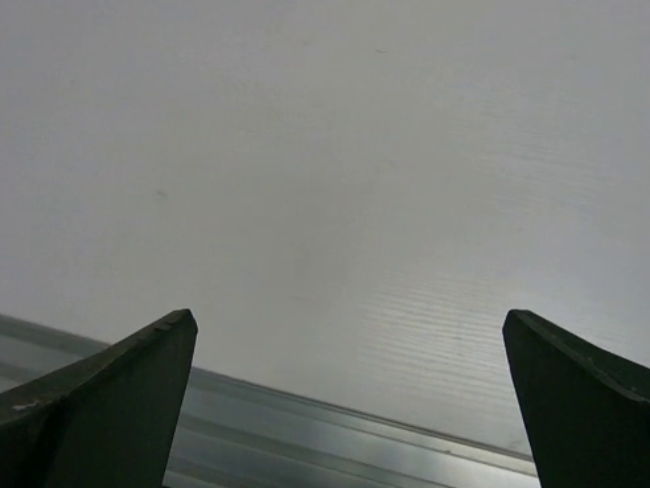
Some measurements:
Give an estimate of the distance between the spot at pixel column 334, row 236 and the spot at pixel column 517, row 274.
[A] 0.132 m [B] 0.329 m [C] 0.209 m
[A]

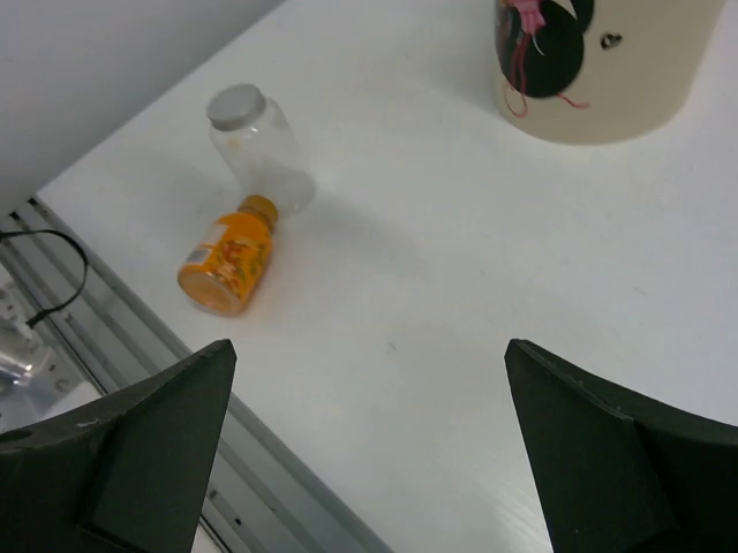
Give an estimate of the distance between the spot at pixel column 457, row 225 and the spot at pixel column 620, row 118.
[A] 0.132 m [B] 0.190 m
[B]

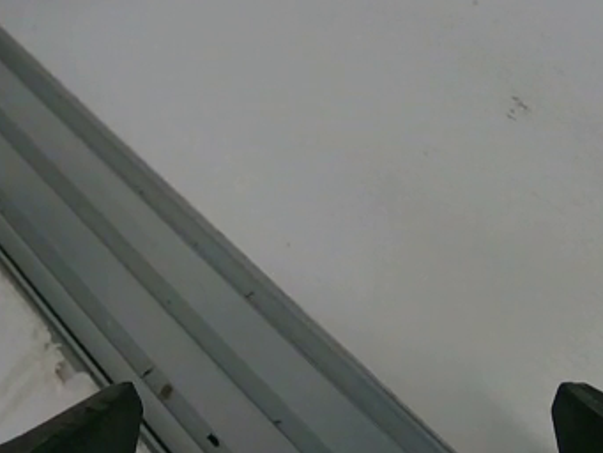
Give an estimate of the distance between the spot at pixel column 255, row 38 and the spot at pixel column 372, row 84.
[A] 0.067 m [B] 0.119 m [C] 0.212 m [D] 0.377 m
[A]

